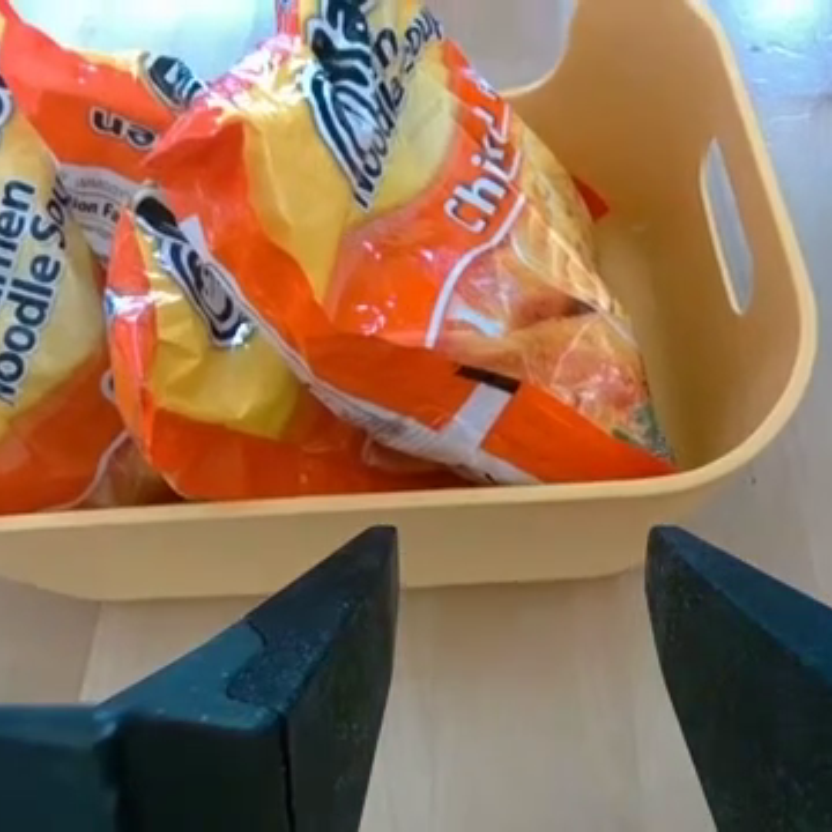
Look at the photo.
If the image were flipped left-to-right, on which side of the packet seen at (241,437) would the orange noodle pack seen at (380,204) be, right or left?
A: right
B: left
B
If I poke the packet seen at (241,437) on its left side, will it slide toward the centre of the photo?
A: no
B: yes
B
